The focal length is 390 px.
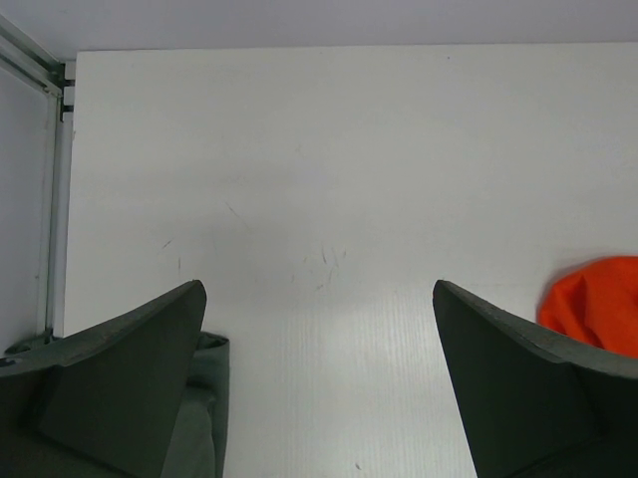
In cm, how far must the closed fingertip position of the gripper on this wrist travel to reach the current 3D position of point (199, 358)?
25.6

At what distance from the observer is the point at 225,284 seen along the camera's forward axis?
1.286ft

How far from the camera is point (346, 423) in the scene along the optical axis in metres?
0.377

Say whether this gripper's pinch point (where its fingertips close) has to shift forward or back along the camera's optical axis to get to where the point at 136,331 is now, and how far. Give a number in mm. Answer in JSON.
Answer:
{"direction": "back", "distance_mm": 53}

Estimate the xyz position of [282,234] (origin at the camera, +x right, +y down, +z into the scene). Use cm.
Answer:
(-3.9, -1.1, 39.6)

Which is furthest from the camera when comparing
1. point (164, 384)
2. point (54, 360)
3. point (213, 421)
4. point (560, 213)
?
point (560, 213)

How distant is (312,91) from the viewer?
410mm

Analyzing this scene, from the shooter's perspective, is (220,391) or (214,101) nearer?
(220,391)

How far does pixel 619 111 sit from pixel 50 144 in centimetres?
62.3

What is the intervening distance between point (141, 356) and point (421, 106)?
1.260 feet

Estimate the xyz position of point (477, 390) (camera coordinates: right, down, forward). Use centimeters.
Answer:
(4.4, 4.1, 11.0)

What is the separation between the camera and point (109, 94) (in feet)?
1.352

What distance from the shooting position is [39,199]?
0.443 metres

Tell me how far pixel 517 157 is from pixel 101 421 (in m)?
0.424

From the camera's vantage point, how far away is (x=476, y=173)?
39.9cm

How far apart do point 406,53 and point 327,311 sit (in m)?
0.283

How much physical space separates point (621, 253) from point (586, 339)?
3.96 inches

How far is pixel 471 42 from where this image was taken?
410mm

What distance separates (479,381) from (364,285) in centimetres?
28.2

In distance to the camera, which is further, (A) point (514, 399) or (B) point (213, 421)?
(B) point (213, 421)

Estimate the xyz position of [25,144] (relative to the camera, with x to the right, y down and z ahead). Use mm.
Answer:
(-324, -110, 423)

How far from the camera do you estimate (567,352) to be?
8.1 cm

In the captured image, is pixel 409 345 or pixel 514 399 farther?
pixel 409 345

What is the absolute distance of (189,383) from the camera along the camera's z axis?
14.35 inches

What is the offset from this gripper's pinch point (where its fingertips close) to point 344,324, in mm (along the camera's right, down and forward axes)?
(24, 61, 237)

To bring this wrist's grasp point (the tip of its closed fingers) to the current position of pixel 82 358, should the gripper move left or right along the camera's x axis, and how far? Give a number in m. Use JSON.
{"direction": "left", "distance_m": 0.046}

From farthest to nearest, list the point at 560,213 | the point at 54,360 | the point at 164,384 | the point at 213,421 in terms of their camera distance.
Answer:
1. the point at 560,213
2. the point at 213,421
3. the point at 164,384
4. the point at 54,360
